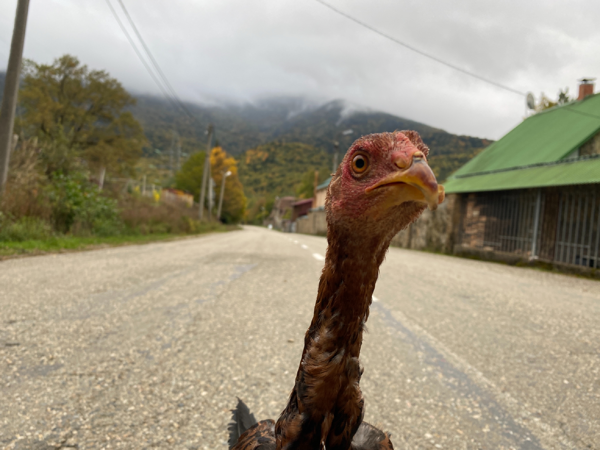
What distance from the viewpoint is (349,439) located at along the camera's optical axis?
0.98m

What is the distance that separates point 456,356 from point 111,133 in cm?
2787

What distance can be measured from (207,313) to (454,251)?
47.3 feet

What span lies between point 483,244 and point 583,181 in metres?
5.60

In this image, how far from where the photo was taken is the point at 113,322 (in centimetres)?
329

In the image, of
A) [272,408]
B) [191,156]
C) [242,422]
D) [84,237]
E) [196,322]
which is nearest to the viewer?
[242,422]

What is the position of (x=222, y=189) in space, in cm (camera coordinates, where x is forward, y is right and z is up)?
(4600, -1022, 464)

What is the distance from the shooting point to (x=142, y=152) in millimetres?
26688

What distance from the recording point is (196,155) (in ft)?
157

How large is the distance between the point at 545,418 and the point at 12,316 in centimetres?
421

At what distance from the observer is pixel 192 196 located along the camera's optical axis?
42781 millimetres

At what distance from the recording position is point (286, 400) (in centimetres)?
207

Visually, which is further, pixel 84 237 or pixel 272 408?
pixel 84 237

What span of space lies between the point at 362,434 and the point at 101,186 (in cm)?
1832

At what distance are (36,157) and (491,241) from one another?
1647 centimetres

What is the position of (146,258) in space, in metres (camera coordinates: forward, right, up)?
(8.07, -3.56, -0.77)

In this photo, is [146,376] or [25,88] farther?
[25,88]

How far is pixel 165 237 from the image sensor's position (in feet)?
50.8

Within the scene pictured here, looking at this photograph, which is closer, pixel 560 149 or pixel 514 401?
pixel 514 401

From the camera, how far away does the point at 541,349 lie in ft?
10.3

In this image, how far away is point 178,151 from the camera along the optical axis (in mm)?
68250

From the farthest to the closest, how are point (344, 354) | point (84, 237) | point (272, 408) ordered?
point (84, 237)
point (272, 408)
point (344, 354)

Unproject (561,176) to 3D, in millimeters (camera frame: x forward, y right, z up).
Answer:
(10586, 7936, 1470)
